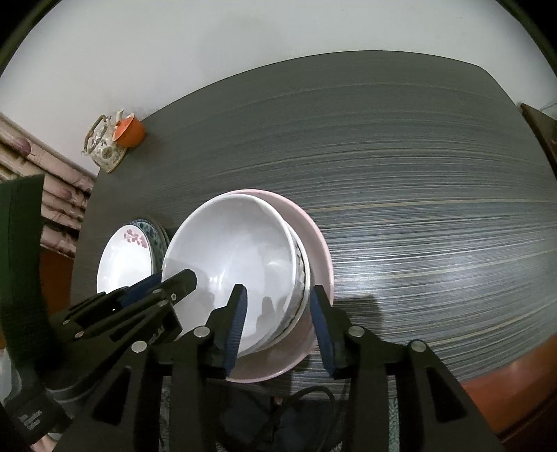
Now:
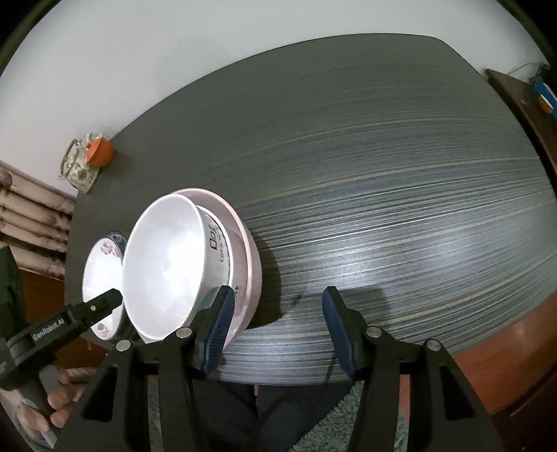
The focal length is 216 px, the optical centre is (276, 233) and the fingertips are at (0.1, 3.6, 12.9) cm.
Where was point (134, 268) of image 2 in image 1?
[176, 264]
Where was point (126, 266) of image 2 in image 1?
[168, 260]
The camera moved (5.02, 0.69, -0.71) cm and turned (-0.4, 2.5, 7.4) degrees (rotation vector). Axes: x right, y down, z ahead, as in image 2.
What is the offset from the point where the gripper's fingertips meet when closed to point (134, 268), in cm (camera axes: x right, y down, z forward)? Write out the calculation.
Match in image 1: (176, 264)
Lens distortion: too large to triangulate
Estimated depth ≈ 15.6 cm
Right of the camera ≈ -12.4 cm
Down from the camera ≈ 3.1 cm
Offset = (right, down, depth) - fingertips = (-12.4, 3.1, 15.6) - (0.1, 3.6, 12.9) = (-12.5, -0.5, 2.7) cm
Would closing now pinch that exact spot? no
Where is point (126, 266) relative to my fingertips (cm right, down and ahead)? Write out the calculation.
Match in image 1: (168, 260)
Lens distortion: too large to triangulate
Estimated depth ≈ 15.2 cm
Right of the camera ≈ -13.0 cm
Down from the camera ≈ 2.8 cm
Offset = (right, down, depth) - fingertips = (-13.0, 2.8, 15.2) - (0.1, 3.6, 12.9) = (-13.1, -0.8, 2.3) cm
Would closing now pinch that exact spot? no
